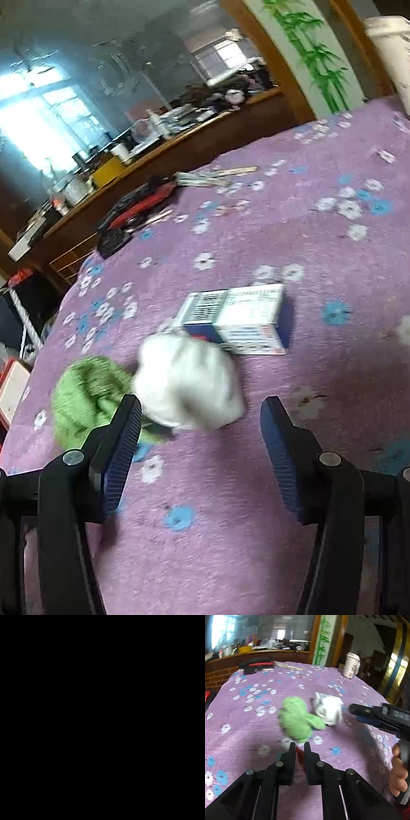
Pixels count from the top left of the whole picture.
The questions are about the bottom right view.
Input: How far does the purple counter @ (245, 733) lie from the point of view of this shot? Give it in inches.
Output: 6.3
Input: Let me know the depth of the point at (229, 743). Give it in inches.
Output: 5.3
Input: need distance the green wad @ (297, 719) to the purple counter @ (245, 733)
Give it in inches.
Output: 4.3
Input: Depth reading at the green wad @ (297, 719)? Give it in inches.
Output: 5.9
